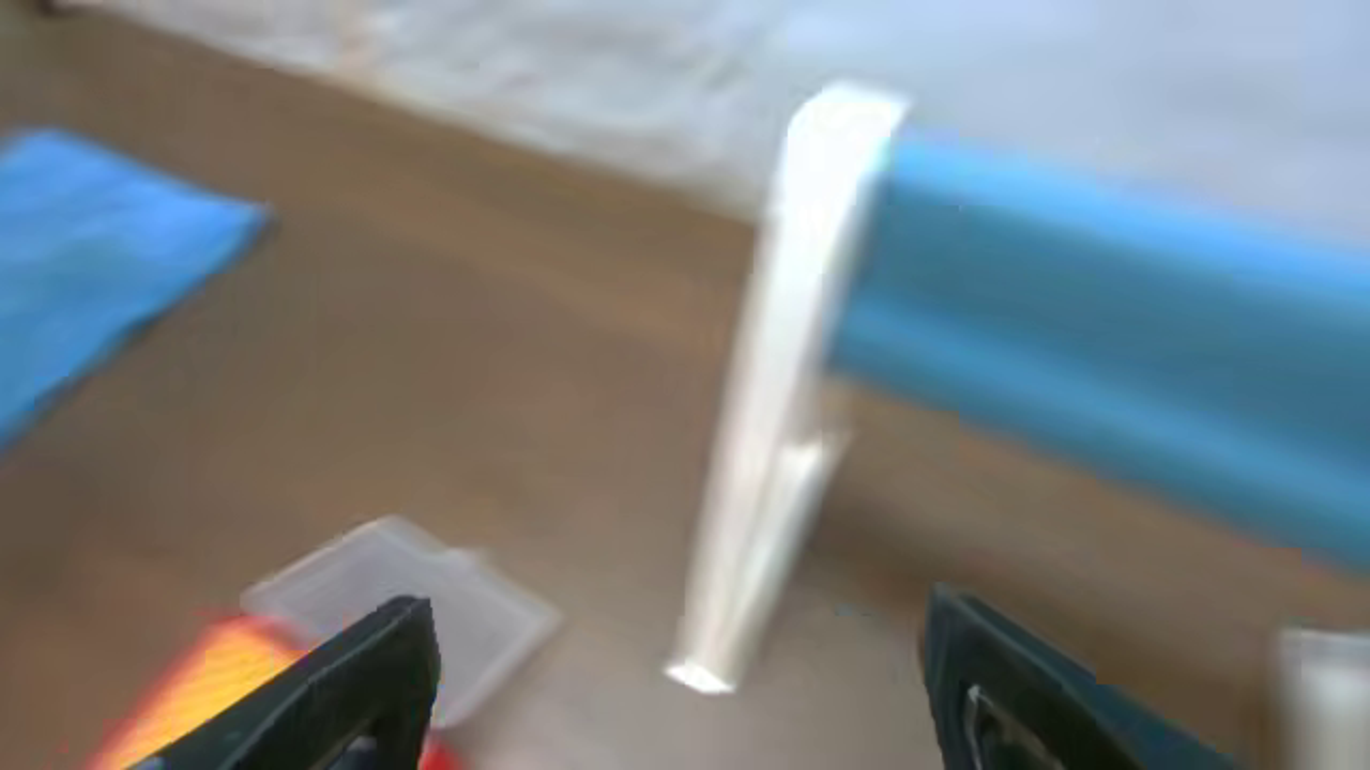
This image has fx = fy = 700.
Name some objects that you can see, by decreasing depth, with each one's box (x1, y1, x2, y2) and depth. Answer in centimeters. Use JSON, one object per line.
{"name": "blue cloth", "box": [0, 130, 265, 447], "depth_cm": 55.6}
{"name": "clear plastic container", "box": [242, 515, 559, 727], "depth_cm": 37.6}
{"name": "blue cloth", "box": [835, 141, 1370, 569], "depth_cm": 16.2}

